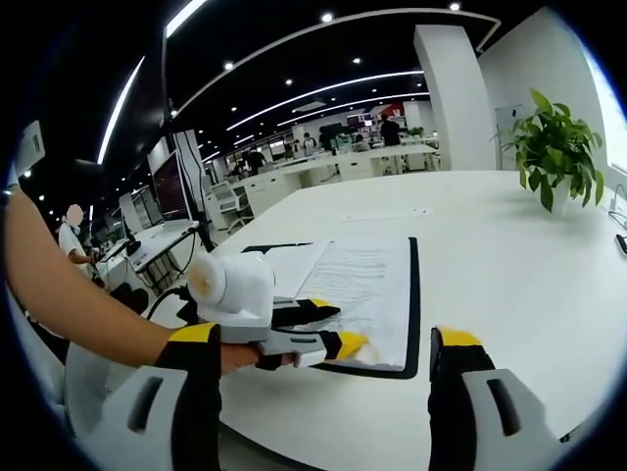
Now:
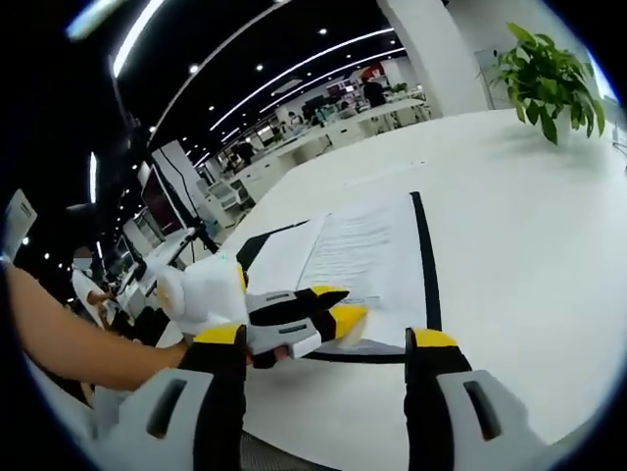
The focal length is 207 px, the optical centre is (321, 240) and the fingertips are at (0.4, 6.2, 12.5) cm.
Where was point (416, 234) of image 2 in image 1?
[409, 275]
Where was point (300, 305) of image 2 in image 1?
[301, 314]
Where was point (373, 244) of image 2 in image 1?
[369, 277]
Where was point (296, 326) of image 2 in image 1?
[307, 338]
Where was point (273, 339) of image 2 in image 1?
[284, 345]
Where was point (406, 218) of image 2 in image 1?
[401, 259]
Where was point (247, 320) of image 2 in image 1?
[269, 321]
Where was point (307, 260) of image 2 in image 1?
[306, 278]
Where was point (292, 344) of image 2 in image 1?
[301, 354]
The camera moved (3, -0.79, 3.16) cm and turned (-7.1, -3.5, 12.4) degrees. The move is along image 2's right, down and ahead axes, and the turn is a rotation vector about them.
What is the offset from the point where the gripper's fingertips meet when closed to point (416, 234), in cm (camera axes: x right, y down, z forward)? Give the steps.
Same point in image 1: (409, 275)
Lens distortion: small
Without the rotation = (409, 275) rotated by (7.1, 3.5, -12.4) degrees = (426, 228)
Parallax in x = 426 - 416 = 10 px
Pixels from centre = 426 - 321 = 105 px
Depth = (focal length * move right - pixels from centre * move ahead) / parallax = (207 * 3 - 105 * 3.16) / 10 = (621 - 331.8) / 10 = 289.2 / 10 = 28.9 cm
Right of the camera ~ 14.4 cm
Down from the camera ~ -1.0 cm
From the fingertips = (right, down, depth) - fingertips = (14.4, -1.0, 28.9) - (0.4, 6.2, 12.5) = (14.0, -7.2, 16.4) cm
Between the fingers? no
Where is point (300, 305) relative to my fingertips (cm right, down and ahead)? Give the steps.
Same point in image 1: (301, 314)
Lens distortion: small
Without the rotation = (301, 314) rotated by (7.1, 3.5, -12.4) degrees = (327, 287)
Parallax in x = 327 - 300 = 27 px
Pixels from centre = 327 - 321 = 6 px
Depth = (focal length * move right - pixels from centre * move ahead) / parallax = (207 * 3 - 6 * 3.16) / 27 = (621 - 18.96) / 27 = 602.04 / 27 = 22.3 cm
Right of the camera ~ -2.4 cm
Down from the camera ~ 7.3 cm
From the fingertips = (right, down, depth) - fingertips = (-2.4, 7.3, 22.3) - (0.4, 6.2, 12.5) = (-2.8, 1.1, 9.8) cm
Between the fingers? no
